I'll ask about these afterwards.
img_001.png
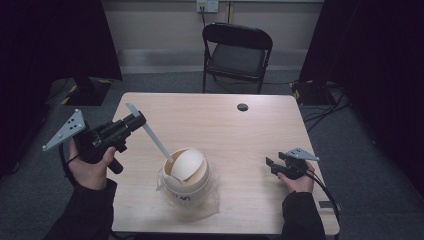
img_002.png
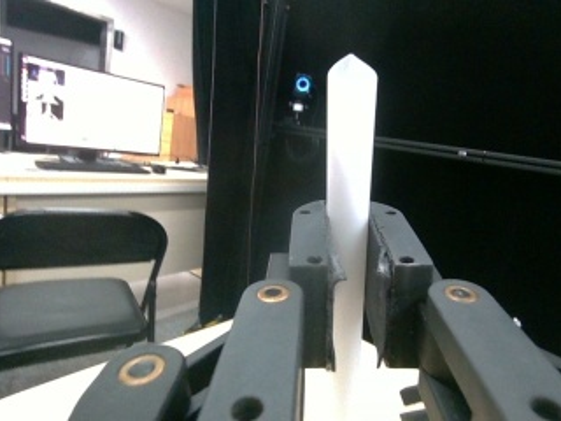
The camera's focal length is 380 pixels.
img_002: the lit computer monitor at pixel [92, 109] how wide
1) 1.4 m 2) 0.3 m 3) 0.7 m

2)

